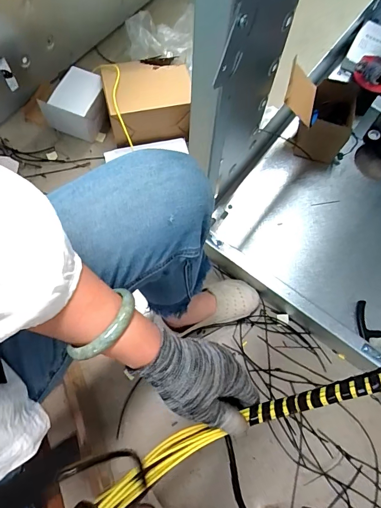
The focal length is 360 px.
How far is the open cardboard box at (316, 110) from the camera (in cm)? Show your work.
Edge pixels: (296, 56), (296, 155)
Real size ≈ 23.3 cm
Apparent size = 155 - 56 = 99 px
Distance from the camera = focal length × real size / apparent size = 360 × 23.3 / 99 = 84.7 cm
